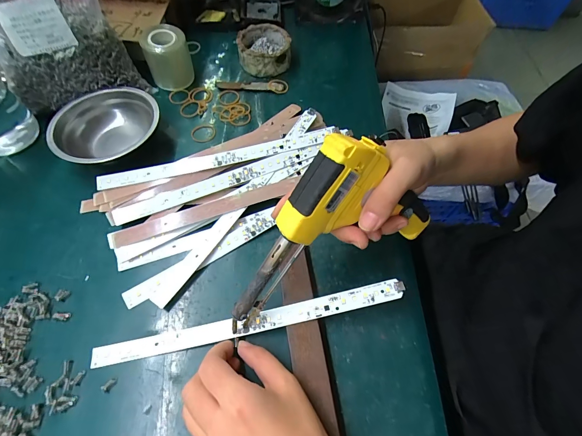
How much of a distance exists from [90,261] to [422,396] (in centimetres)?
34.9

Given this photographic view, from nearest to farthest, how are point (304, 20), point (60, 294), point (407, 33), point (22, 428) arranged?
point (22, 428)
point (60, 294)
point (304, 20)
point (407, 33)

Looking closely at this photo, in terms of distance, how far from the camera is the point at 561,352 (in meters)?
0.213

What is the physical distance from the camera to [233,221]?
13.07 inches

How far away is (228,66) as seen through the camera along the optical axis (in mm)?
497

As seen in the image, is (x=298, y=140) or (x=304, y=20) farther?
(x=304, y=20)

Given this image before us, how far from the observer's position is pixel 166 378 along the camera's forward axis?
0.868 ft

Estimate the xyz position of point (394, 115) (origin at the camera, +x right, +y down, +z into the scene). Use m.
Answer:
(0.320, -0.317, 0.924)

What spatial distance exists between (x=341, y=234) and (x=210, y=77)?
1.257 feet

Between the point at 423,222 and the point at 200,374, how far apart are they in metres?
0.235

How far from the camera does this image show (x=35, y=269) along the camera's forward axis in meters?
0.316

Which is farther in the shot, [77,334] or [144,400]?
[77,334]

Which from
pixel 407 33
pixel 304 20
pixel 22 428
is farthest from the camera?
pixel 407 33

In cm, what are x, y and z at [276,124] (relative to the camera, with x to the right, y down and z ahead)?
(-1.9, -12.3, 39.3)

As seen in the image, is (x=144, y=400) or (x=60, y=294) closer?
(x=144, y=400)

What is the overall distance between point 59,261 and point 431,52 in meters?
1.253

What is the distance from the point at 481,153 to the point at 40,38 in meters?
0.507

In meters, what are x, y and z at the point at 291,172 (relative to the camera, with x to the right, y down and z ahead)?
(0.000, -0.054, 0.353)

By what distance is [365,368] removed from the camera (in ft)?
0.865

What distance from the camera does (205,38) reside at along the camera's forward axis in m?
0.538

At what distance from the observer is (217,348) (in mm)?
242

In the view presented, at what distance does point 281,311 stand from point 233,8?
58.2 cm

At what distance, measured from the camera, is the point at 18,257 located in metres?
0.322
